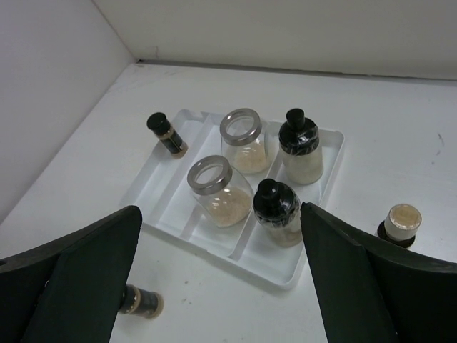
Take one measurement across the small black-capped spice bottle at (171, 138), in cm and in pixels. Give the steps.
True span ≈ 10.6 cm
Endpoints: (151, 115), (184, 153)
Apparent span = √((184 - 151)² + (153 - 115)²) = 50 px
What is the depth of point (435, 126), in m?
0.468
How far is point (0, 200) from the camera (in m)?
0.683
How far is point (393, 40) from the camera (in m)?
0.504
